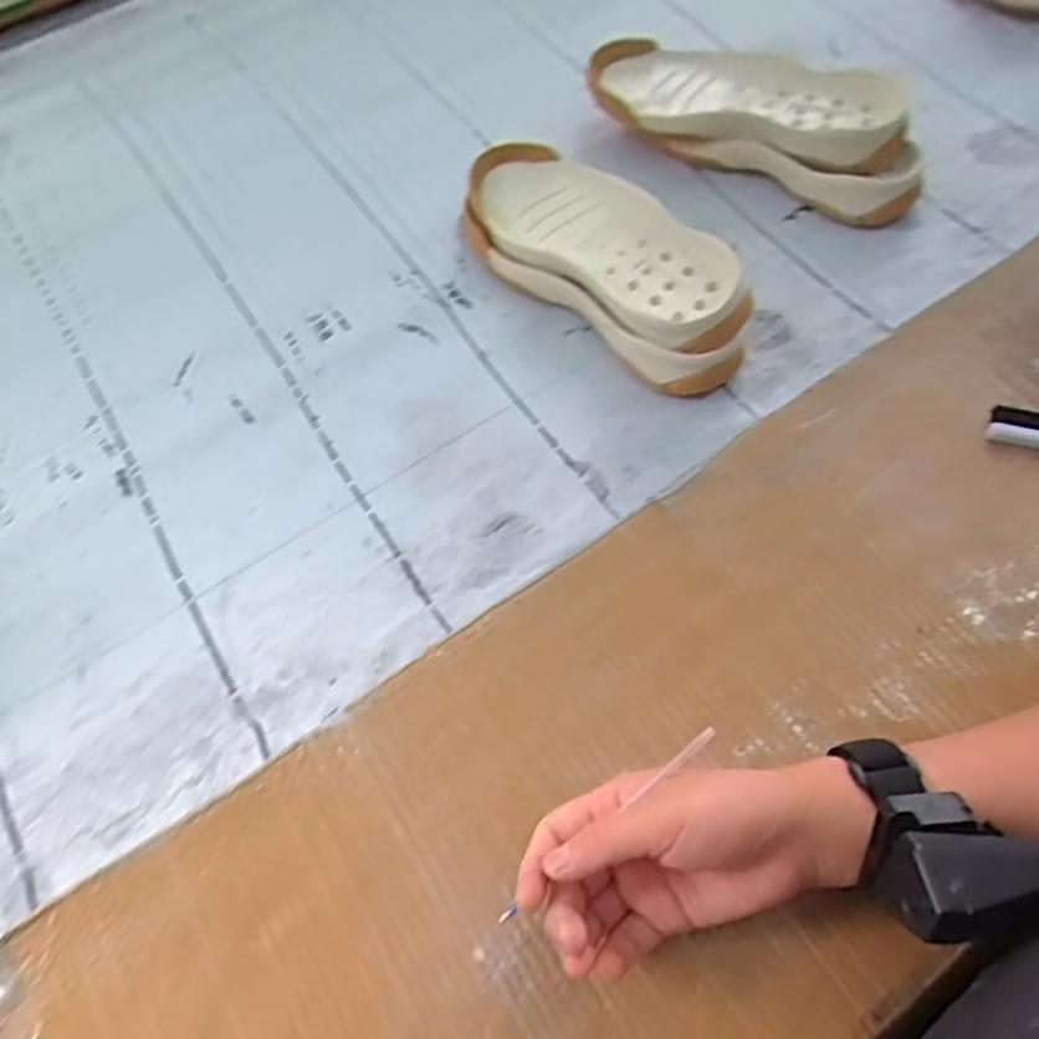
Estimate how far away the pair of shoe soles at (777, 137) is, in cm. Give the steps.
Endpoints: (596, 101), (920, 158)
Physical size ≈ 25.8 cm
Apparent size = √((920 - 596)² + (158 - 101)²) = 329 px
Focal length ≈ 750 px
Depth = focal length · physical size / apparent size = 750 · 25.8 / 329 = 58.8 cm
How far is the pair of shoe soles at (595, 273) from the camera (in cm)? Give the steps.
Endpoints: (473, 162), (744, 354)
Physical size ≈ 24.0 cm
Apparent size = √((744 - 473)² + (354 - 162)²) = 332 px
Depth = focal length · physical size / apparent size = 750 · 24.0 / 332 = 54.2 cm
